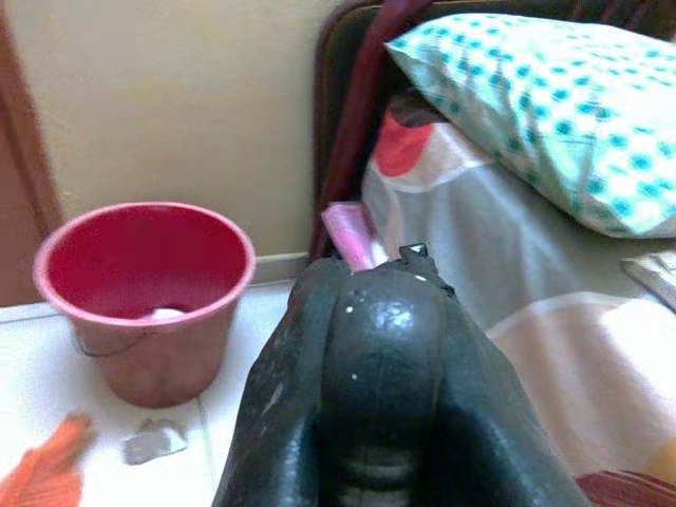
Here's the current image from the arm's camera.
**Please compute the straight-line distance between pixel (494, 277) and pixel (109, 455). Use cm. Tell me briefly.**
distance from pixel (494, 277) to pixel (109, 455) is roughly 65.5 cm

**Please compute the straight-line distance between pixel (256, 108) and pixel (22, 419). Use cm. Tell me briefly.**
distance from pixel (256, 108) to pixel (22, 419) is roughly 63.8 cm

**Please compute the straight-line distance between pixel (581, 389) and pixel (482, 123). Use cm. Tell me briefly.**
distance from pixel (581, 389) to pixel (482, 123) is roughly 28.8 cm

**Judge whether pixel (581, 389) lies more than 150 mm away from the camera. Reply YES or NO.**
YES.

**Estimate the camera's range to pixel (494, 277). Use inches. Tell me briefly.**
The estimated depth of pixel (494, 277) from the camera is 18.0 in.

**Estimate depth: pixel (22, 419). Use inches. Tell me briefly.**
Along the camera's viewing axis, pixel (22, 419) is 27.4 in out.

